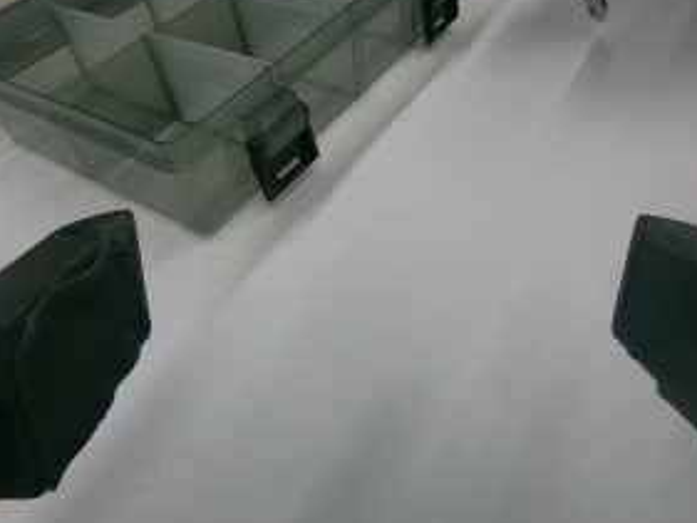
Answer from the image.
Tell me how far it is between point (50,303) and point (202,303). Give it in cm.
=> 10.1
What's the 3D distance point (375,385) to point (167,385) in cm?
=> 5.9
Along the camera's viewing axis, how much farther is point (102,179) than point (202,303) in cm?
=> 3.6
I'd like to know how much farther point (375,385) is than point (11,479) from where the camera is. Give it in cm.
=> 7.8
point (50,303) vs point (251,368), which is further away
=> point (251,368)
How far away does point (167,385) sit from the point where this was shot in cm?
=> 15.1
